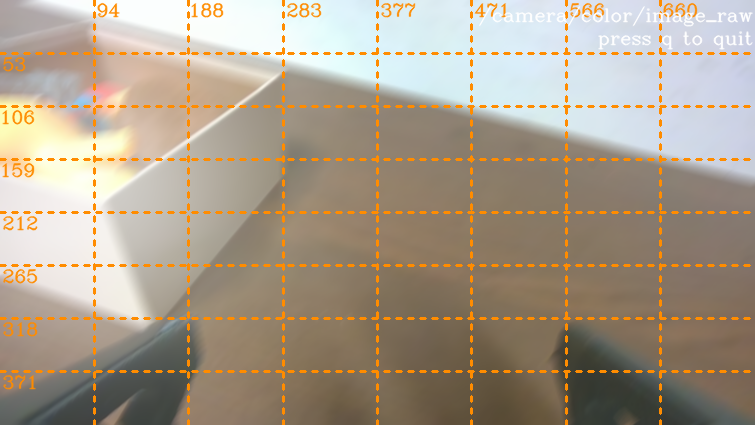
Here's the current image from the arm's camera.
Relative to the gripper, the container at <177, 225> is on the left.
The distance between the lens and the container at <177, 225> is 22.9 cm.
